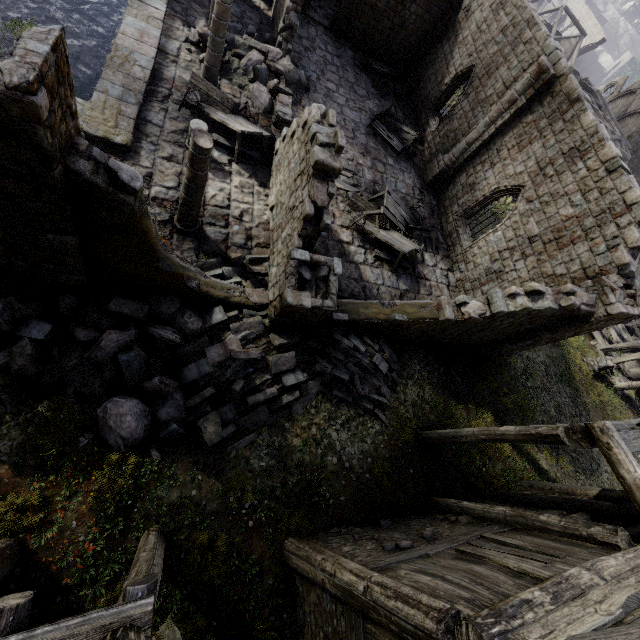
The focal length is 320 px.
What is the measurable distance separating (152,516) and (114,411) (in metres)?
2.33

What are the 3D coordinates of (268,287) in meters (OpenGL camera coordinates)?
(-1.52, 0.96, -9.46)

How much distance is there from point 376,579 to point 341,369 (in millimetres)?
5779

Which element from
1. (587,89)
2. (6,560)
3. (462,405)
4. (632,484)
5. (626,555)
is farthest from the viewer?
(587,89)

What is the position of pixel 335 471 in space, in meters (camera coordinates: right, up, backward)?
(0.44, -4.30, -9.09)

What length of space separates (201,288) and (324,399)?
16.0 feet

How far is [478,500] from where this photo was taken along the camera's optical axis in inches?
424

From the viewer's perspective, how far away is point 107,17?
12359 mm

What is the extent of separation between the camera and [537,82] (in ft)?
42.6

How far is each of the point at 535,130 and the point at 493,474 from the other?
13.8 m

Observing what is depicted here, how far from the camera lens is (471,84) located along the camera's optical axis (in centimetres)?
1661

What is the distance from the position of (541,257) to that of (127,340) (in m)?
14.1

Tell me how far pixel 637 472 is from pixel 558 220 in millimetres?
9295

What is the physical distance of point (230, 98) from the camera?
12.3 metres

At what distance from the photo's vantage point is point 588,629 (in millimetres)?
3697

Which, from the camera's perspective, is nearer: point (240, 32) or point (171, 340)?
point (171, 340)

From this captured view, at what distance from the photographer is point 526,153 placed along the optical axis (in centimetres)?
1344

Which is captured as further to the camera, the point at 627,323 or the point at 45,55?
the point at 627,323

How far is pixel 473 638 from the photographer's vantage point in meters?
3.68

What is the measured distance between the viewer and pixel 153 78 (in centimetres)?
1184

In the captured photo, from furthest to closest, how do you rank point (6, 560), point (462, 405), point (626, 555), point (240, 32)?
point (240, 32) > point (462, 405) > point (626, 555) > point (6, 560)

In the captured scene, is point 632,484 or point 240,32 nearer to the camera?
point 632,484

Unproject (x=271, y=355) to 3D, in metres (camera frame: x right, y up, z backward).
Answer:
(-1.34, -0.98, -8.81)
